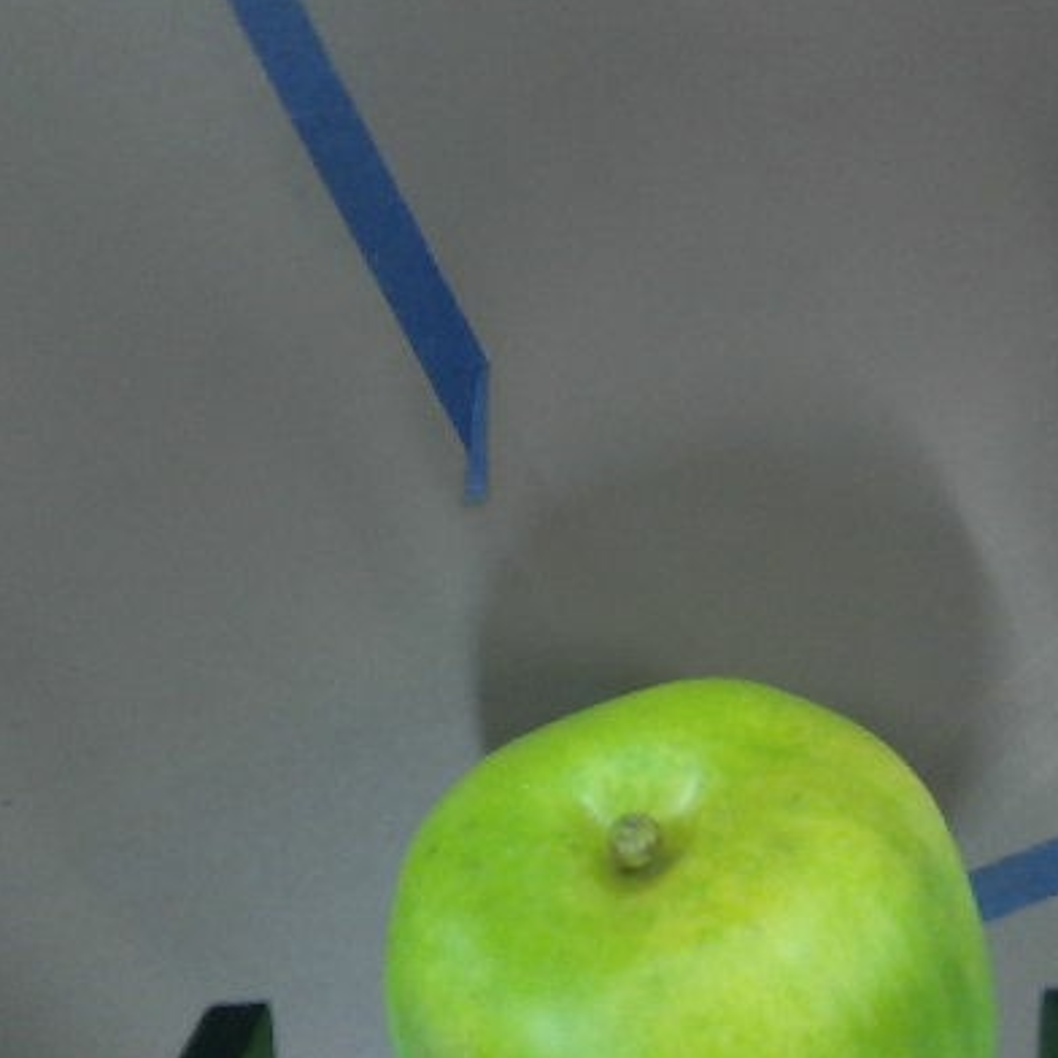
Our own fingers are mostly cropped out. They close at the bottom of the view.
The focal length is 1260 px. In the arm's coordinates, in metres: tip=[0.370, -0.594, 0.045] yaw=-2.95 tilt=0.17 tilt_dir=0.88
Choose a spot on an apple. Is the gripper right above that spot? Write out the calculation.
Apple: pixel (692, 989)
Going straight down, the gripper lands at: (648, 1024)
Error right in the image ≈ 0.006 m
Error up in the image ≈ 0.011 m
Image right, in the arm's axes = (cos(yaw), sin(yaw)) = (cos(-2.95), sin(-2.95)) = (-0.982, -0.190)
Image up, in the arm's axes = (-sin(yaw), cos(yaw)) = (0.190, -0.982)
Move = error right × image right + error up × image up = 0.006 × (-0.982, -0.190) + 0.011 × (0.190, -0.982) = (-0.004, -0.012) m
Target = tip + move = (0.370, -0.594) + (-0.004, -0.012) = (0.366, -0.606) m
Distance to move = √((-0.004)² + (-0.012)²) = 0.013 m
Lined up (within 0.02 m)? 0.013 < 0.02, so yes
